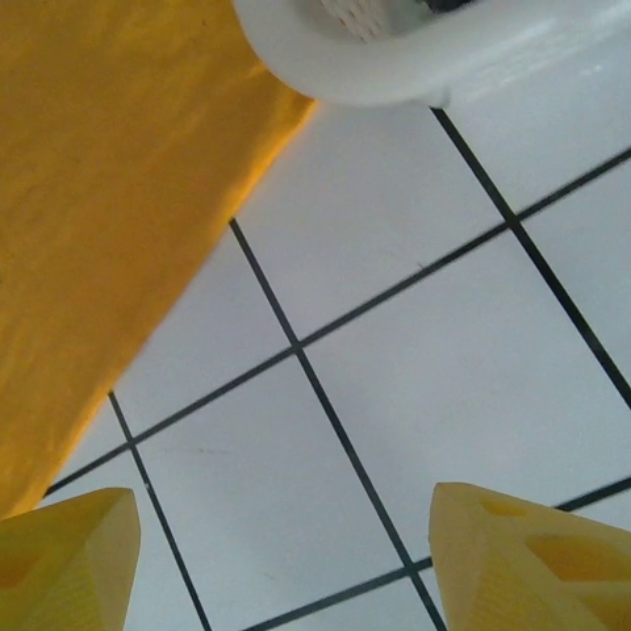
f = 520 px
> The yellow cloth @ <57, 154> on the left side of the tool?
Yes.
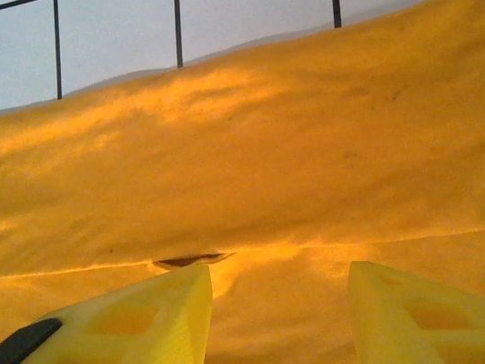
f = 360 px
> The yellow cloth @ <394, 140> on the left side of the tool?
No.
